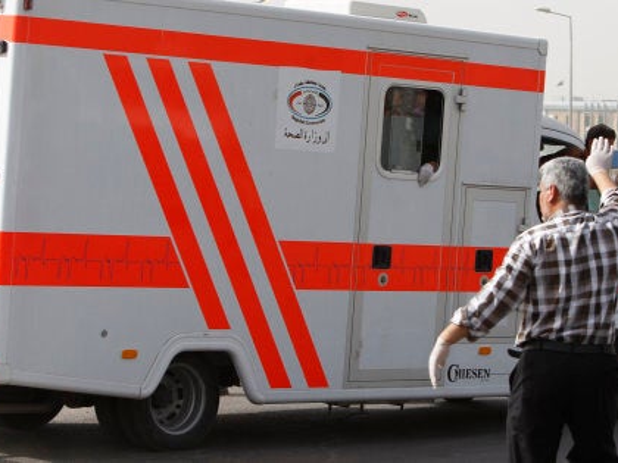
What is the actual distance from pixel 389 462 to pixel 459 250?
60.2 inches

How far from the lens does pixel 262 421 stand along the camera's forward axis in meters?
10.3

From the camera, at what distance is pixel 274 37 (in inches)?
339

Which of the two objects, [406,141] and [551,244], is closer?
[551,244]

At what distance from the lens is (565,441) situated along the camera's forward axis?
31.9ft

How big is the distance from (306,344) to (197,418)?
2.64 ft

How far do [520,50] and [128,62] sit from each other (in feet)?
9.29

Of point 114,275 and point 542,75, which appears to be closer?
point 114,275

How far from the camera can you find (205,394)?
28.3 ft

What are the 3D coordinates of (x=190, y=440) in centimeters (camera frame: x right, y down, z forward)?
(-71, 125, 863)

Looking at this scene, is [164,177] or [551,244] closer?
[551,244]

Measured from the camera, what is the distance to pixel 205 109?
8419 mm

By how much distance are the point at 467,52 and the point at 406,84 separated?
52cm

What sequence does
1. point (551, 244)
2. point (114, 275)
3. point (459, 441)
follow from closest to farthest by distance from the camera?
point (551, 244) < point (114, 275) < point (459, 441)

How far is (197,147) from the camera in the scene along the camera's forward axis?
841 centimetres

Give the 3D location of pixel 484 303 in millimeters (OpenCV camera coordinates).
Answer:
(672, 276, 5495)

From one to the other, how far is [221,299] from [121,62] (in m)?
1.51

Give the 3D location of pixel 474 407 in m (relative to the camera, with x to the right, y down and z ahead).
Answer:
(1.31, 1.40, 11.41)

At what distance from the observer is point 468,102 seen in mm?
9388

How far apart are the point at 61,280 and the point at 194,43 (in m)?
1.58

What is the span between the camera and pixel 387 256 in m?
9.13

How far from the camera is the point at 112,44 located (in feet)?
26.5

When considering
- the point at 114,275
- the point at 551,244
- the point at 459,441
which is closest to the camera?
the point at 551,244
